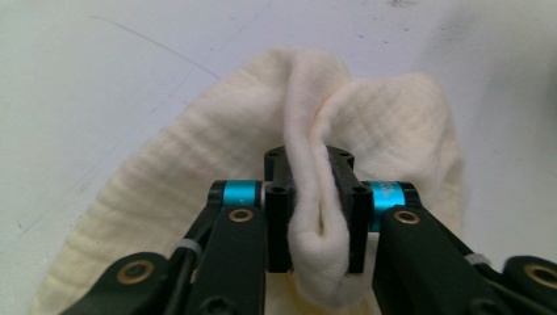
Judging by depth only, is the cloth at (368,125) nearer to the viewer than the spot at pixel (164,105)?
Yes

